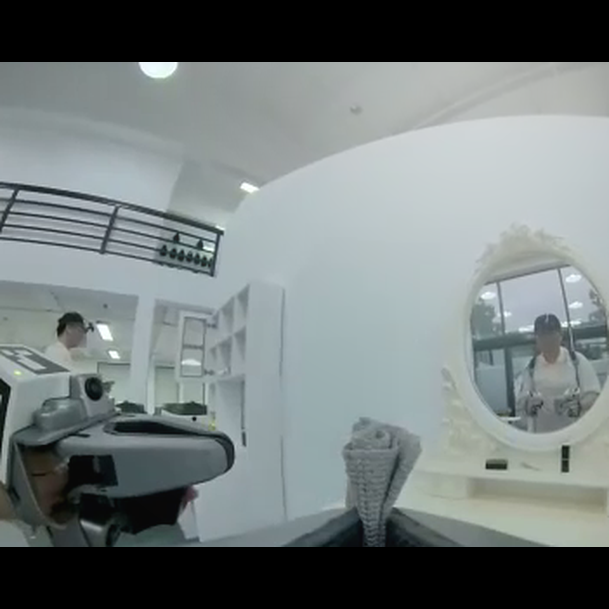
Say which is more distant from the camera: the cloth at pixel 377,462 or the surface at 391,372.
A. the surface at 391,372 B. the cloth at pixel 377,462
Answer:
A. the surface at 391,372
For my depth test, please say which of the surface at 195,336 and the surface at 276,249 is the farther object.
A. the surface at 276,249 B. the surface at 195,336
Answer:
B. the surface at 195,336
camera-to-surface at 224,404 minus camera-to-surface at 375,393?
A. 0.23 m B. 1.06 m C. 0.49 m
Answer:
B. 1.06 m
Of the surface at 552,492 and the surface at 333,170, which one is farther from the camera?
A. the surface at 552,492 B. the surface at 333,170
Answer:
B. the surface at 333,170
